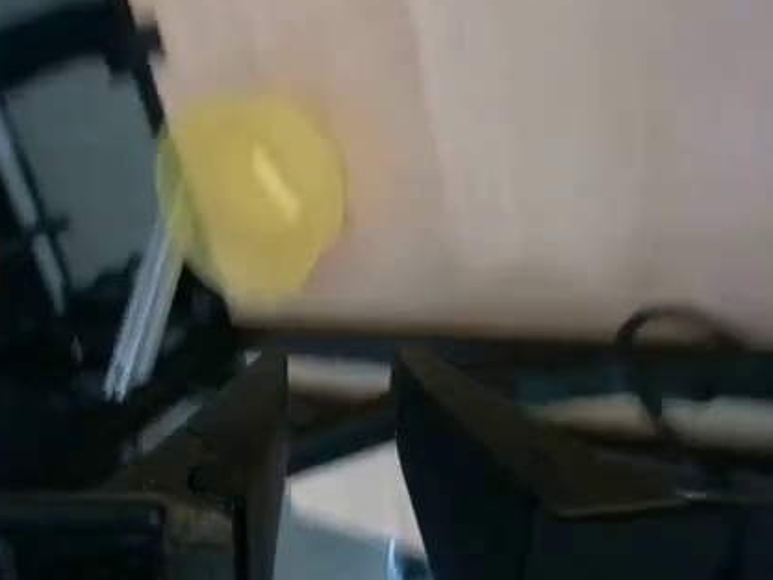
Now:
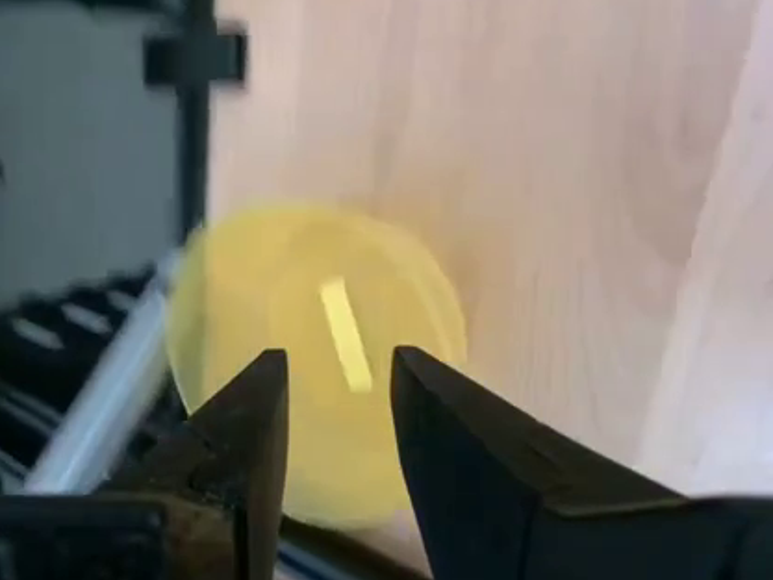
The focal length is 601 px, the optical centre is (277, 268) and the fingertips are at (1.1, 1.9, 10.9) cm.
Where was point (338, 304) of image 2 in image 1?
[264, 167]
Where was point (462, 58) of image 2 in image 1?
out of view
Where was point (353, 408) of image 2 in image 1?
[293, 231]
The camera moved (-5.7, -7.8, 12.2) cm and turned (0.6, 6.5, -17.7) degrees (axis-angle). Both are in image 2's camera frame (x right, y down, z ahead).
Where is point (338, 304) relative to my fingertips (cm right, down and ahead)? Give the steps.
Same point in image 1: (264, 167)
Lens distortion: small
Without the rotation = (264, 167) rotated by (-0.6, -6.5, 17.7) degrees = (227, 163)
Shift in y = 163 - 304 = -141 px
Pixels from centre = 163 - 268 = -105 px
Depth = (focal length * move down - pixels from centre * move ahead) / shift = (601 * (-7.8) - (-105) * 12.2) / (-141) = (-4687.8 - (-1281)) / (-141) = -3406.8 / (-141) = 24.2 cm
Right of the camera = (x - centre x) * depth / focal length = (338 - 277) * 24.2 / 601 = 2.5 cm
Down from the camera = (y - centre y) * depth / focal length = (304 - 268) * 24.2 / 601 = 1.4 cm
Offset = (right, down, depth) - fingertips = (2.5, 1.4, 24.2) - (1.1, 1.9, 10.9) = (1.4, -0.5, 13.3) cm
Is that point where the fingertips would close? no
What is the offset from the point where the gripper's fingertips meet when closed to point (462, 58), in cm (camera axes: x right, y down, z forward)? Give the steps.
Same point in image 1: out of view, so can't triangulate
Depth by eye: about 20.0 cm
Right of the camera = (x - centre x) * depth / focal length = (462 - 277) * 20.0 / 601 = 6.2 cm
Down from the camera = (y - centre y) * depth / focal length = (58 - 268) * 20.0 / 601 = -7.0 cm
Offset = (right, down, depth) - fingertips = (6.2, -7.0, 20.0) - (1.1, 1.9, 10.9) = (5.1, -8.9, 9.1) cm
Is that point where the fingertips would close? no
